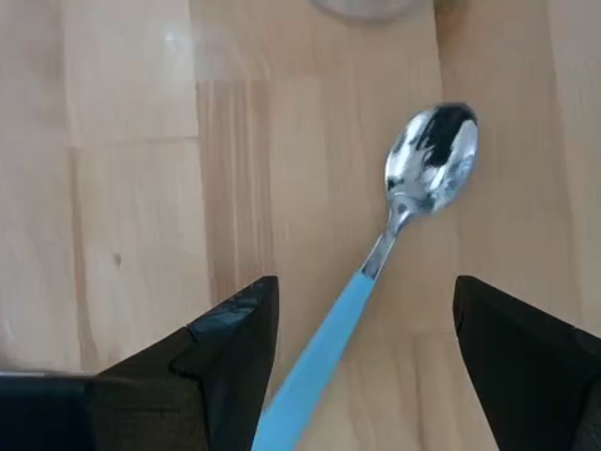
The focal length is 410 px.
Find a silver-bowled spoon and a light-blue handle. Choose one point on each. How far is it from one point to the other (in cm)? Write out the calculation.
Silver-bowled spoon: at (433, 149), depth ~ 14.3 cm
Light-blue handle: at (289, 412), depth ~ 14.1 cm
Difference in the image plane ~ 10.5 cm
Depth difference = 14.3 - 14.1 = 0.2 cm
Straight-line distance = sqrt(difference in the image plane**2 + depth difference**2) = sqrt(10.5**2 + 0.2**2) = 10.5 cm
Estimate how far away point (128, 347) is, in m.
0.145
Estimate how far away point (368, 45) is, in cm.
15.8
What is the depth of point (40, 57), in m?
0.149
